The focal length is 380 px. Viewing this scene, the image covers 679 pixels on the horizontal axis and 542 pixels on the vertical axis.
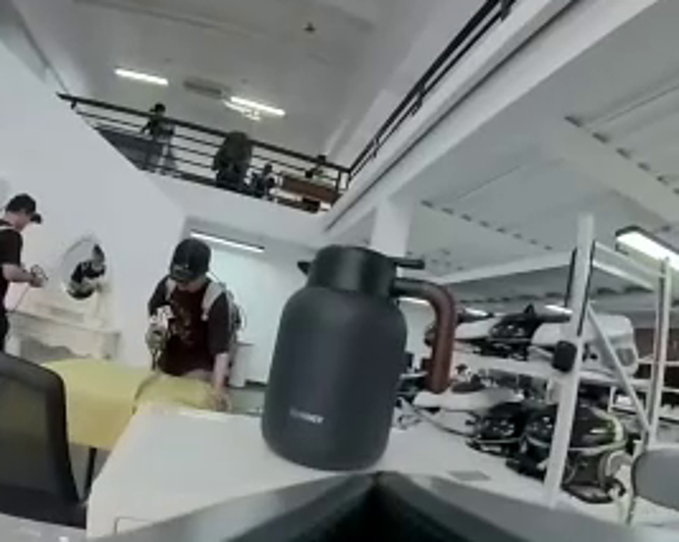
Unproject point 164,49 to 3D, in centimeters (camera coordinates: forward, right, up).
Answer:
(532.1, -276.2, 345.7)

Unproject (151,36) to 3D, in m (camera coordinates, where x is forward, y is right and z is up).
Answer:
(5.205, -2.954, 3.644)

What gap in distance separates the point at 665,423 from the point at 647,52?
6122 millimetres

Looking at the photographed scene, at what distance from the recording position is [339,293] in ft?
1.17

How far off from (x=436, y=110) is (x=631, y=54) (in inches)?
51.29

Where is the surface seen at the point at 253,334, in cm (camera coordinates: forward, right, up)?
(541.4, -124.9, -90.9)

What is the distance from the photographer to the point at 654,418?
1.25 meters

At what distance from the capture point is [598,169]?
216.6cm

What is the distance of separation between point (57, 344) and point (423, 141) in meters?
3.46

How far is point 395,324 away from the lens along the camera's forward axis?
367 mm

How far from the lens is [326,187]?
563.0 centimetres

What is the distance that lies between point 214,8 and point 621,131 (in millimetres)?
5515

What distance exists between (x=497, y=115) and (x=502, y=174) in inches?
44.37

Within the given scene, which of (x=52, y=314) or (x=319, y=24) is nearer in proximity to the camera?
(x=52, y=314)

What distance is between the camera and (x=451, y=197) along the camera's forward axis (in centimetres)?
356.9

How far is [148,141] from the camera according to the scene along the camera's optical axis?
15.961ft

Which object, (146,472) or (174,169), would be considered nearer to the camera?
(146,472)

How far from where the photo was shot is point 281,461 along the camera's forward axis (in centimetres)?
33.7

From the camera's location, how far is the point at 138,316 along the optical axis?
3392mm

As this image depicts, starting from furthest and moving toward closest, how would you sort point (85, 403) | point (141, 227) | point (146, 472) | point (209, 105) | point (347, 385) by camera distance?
point (209, 105) → point (141, 227) → point (85, 403) → point (347, 385) → point (146, 472)

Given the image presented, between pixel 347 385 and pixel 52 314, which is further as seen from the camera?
pixel 52 314

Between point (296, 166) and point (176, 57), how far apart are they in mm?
2620

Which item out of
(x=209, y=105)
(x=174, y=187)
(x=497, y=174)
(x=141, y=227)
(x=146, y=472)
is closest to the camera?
(x=146, y=472)
